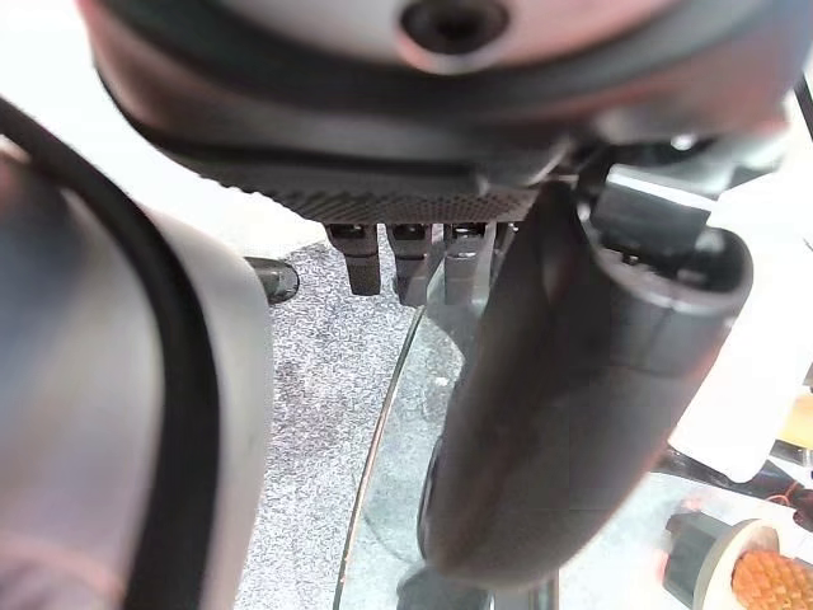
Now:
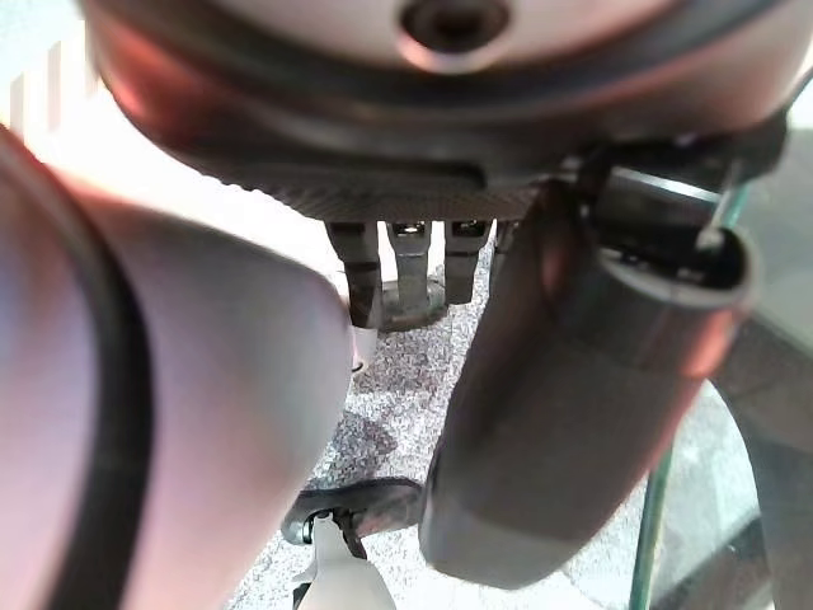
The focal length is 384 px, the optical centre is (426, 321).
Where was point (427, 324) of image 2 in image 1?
[279, 302]
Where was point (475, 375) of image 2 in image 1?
on the gripper
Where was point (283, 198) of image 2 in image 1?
on the gripper
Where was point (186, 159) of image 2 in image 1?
on the gripper
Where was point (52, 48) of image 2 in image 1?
out of view
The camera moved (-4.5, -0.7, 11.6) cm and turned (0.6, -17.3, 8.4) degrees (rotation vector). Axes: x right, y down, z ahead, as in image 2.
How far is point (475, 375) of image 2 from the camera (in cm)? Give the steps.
Same point in image 1: it moves with the camera, so can't triangulate
Estimated depth ≈ 7.7 cm
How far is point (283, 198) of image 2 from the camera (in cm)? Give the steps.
Same point in image 1: it moves with the camera, so can't triangulate
Estimated depth ≈ 7.3 cm
